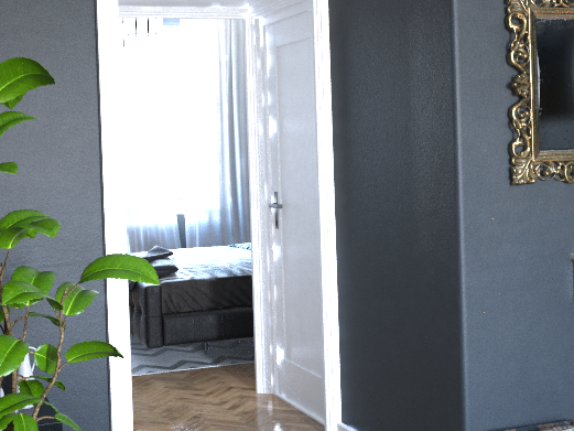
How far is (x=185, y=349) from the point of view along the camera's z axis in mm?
6960

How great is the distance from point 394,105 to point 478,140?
0.51 m

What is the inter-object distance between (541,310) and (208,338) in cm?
297

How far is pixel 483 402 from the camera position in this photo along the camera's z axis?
3.85 meters

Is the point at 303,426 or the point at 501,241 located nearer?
the point at 501,241

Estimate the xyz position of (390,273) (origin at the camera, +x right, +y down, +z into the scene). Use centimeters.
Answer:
(45, 25, 431)

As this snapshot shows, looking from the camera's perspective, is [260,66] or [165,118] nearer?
[260,66]

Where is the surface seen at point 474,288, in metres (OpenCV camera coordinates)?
(0.72, 0.28, 3.81)

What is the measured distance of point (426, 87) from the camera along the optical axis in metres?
3.92

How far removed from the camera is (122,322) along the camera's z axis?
4412mm

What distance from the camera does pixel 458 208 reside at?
3772mm

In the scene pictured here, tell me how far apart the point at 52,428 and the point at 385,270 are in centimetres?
156

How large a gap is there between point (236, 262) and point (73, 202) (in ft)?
9.00

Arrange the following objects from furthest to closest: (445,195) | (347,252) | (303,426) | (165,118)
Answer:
(165,118) > (303,426) > (347,252) > (445,195)

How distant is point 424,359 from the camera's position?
4.08 meters

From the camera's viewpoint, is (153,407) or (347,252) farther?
(153,407)

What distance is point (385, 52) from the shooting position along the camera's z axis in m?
4.22

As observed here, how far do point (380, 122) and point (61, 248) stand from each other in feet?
4.99

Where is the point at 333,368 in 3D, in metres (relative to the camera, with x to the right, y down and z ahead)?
(0.22, 0.74, 4.83)

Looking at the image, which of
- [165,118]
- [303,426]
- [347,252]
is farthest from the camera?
[165,118]

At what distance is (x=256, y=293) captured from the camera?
5.71 meters

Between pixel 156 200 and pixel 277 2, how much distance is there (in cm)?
426

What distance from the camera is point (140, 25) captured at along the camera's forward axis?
8961 millimetres
